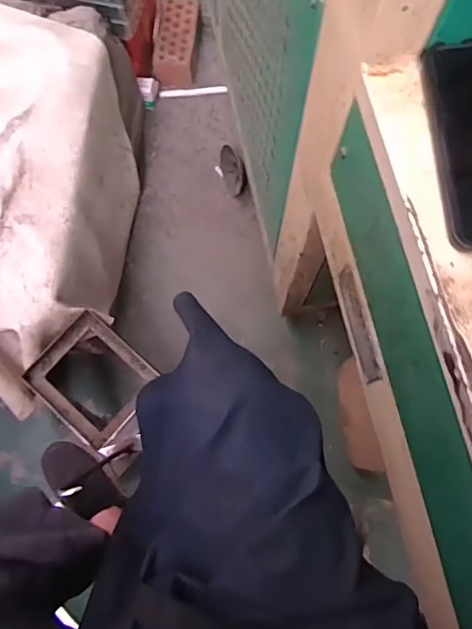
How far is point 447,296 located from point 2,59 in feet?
3.579

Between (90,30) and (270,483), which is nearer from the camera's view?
(270,483)

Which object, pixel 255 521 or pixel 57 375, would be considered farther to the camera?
pixel 57 375

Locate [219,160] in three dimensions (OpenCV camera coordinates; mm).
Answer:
(-45, -427, 1358)

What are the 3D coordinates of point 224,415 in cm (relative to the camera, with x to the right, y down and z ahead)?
(-1.1, 9.6, 46.3)

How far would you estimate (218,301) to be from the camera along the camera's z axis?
1.224 metres

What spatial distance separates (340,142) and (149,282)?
33.32 inches

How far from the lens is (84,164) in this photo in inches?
39.38

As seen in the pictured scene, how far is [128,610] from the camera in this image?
0.503 metres

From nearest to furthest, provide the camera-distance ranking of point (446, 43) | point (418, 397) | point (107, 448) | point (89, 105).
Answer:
point (446, 43) → point (418, 397) → point (107, 448) → point (89, 105)

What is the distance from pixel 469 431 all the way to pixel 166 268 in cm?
101.4

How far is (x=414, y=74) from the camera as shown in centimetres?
38.5

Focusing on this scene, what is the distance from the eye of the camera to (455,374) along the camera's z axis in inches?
13.28

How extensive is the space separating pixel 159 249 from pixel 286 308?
41.4cm

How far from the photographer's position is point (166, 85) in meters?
1.389

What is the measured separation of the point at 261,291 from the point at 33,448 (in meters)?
0.679

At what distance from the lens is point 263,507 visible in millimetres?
460

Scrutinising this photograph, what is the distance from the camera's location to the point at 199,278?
124.1 centimetres

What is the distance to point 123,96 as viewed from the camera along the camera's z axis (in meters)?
1.186

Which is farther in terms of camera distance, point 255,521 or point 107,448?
point 107,448

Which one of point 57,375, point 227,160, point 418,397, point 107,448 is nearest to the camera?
point 418,397

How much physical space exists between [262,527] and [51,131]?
86.8cm

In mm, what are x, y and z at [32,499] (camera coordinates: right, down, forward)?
(-307, 279, 738)
